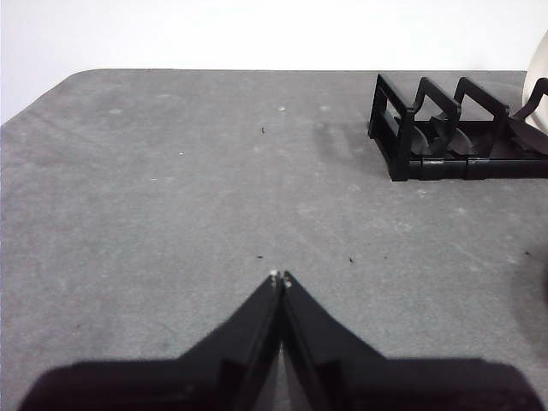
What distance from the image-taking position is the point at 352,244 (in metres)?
0.327

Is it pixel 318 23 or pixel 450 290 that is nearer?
pixel 450 290

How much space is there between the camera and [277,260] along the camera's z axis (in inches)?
12.14

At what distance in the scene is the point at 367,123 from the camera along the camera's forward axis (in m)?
0.536

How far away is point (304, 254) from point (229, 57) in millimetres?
536

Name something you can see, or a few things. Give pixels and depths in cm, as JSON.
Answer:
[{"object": "table", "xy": [172, 197], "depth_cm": 37.6}]

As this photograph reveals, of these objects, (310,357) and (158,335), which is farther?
(158,335)

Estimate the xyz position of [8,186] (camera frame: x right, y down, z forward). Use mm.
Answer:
(-268, -20, 386)

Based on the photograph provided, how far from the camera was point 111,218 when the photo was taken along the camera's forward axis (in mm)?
347

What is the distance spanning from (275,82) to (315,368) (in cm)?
64.9

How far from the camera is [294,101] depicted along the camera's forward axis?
60.3 cm

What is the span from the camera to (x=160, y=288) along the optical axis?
0.281 m

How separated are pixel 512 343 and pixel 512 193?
0.654ft

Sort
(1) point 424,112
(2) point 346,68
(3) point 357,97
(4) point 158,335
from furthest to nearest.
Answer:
(2) point 346,68
(3) point 357,97
(1) point 424,112
(4) point 158,335

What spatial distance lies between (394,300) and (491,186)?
0.209 meters

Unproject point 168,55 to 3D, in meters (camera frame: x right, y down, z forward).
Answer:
(-0.207, -0.279, 0.722)

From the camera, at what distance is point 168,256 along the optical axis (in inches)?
12.14

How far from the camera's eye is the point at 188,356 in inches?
3.18
